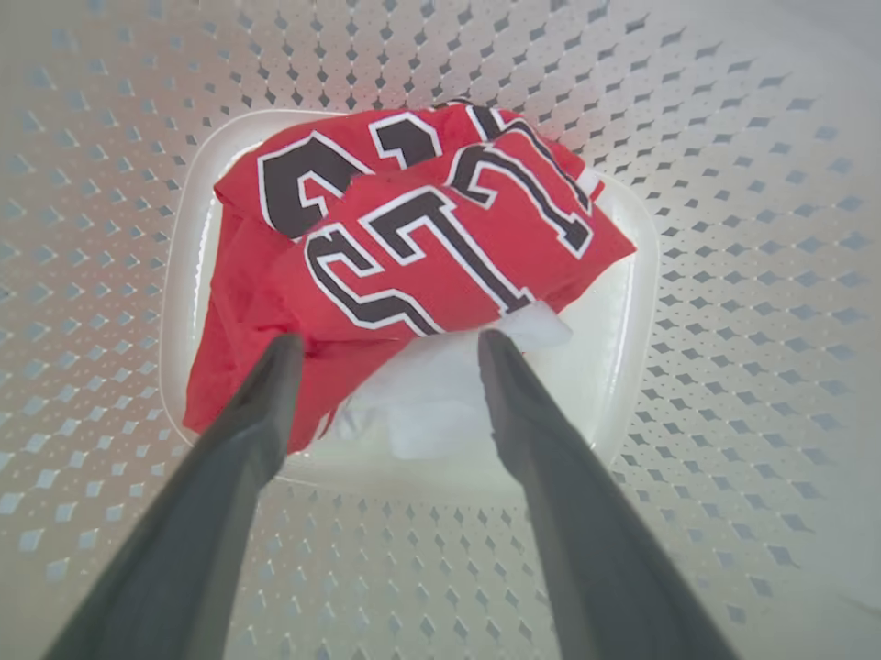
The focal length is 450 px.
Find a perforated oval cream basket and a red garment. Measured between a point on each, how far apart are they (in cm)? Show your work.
Perforated oval cream basket: pixel (777, 117), depth ≈ 15.6 cm
Red garment: pixel (415, 221), depth ≈ 16.6 cm
Difference in the image plane ≈ 13.5 cm
Depth difference = 16.6 − 15.6 = 1.0 cm
Straight-line distance = √(difference in the image plane² + depth difference²) = √(13.5² + 1.0²) = 13.5 cm
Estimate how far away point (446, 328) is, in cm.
17.9
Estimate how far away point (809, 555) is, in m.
0.156
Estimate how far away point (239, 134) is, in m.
0.219
